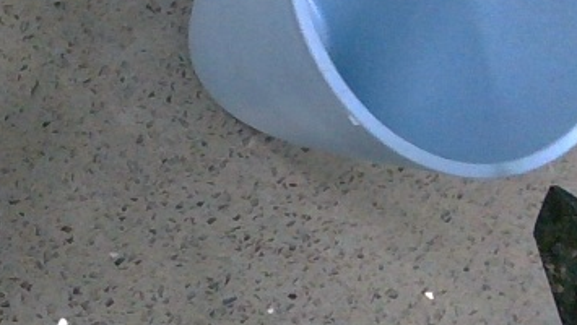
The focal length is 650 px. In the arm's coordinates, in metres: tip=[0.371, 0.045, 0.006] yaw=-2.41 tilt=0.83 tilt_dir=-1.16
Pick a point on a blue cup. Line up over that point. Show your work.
Blue cup: at (416, 2)
Spot straight below the gripper: (113, 240)
Gap right in the picture ≈ 0.074 m
Gap up in the picture ≈ 0.067 m
Picture right, in the arm's axes = (cos(yaw), sin(yaw)) = (cos(-2.41), sin(-2.41)) = (-0.744, -0.668)
Picture up, in the arm's axes = (-sin(yaw), cos(yaw)) = (0.668, -0.744)
Move = gap right × picture right + gap up × picture up = 0.074 × (-0.744, -0.668) + 0.067 × (0.668, -0.744) = (-0.010, -0.099) m
Goal = tip + move = (0.371, 0.045) + (-0.010, -0.099) = (0.361, -0.054) m
Length of the move = √((-0.010)² + (-0.099)²) = 0.100 m
Lined up to begin with (within 0.02 m)? 0.100 ≥ 0.02, so no
